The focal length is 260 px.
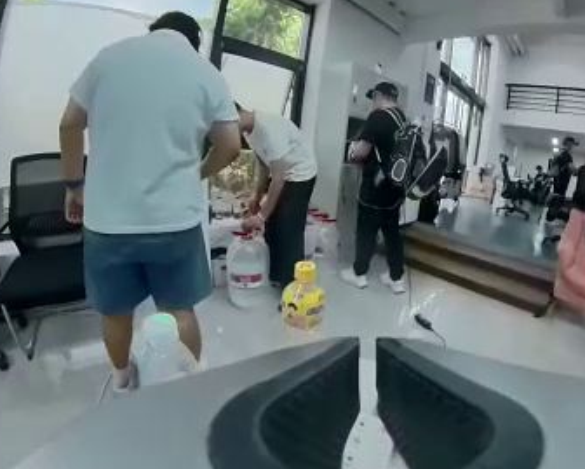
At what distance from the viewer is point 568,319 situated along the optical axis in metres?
1.349

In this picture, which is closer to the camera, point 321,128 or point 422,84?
point 321,128

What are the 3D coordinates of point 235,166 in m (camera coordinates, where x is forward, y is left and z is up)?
(2.506, 0.553, 0.635)

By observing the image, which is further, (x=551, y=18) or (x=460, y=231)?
(x=460, y=231)

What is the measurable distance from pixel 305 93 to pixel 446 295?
2404 millimetres

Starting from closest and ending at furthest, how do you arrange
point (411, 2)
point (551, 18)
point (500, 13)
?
1. point (551, 18)
2. point (500, 13)
3. point (411, 2)

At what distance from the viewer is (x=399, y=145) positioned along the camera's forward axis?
158.1 cm

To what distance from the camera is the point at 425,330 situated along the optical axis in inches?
61.75

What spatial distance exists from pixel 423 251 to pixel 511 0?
2.854 meters

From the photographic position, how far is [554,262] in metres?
1.817

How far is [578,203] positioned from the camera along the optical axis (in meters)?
1.651

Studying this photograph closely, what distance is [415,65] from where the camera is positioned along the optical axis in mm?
2974

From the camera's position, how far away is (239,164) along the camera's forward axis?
251.7cm

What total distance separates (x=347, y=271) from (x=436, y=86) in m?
3.446

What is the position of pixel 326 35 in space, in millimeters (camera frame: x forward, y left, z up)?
(2184, -236, 1968)

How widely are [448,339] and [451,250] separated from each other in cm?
118.6

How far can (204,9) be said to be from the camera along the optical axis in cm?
187.0

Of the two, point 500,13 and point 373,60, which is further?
point 373,60

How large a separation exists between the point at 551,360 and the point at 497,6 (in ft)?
10.738

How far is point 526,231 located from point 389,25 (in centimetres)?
345.6

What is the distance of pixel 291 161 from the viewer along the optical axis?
164.4 cm

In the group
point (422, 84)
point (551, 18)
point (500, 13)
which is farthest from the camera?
point (422, 84)

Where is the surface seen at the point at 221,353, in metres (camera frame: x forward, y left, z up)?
(1.470, 0.413, -0.661)
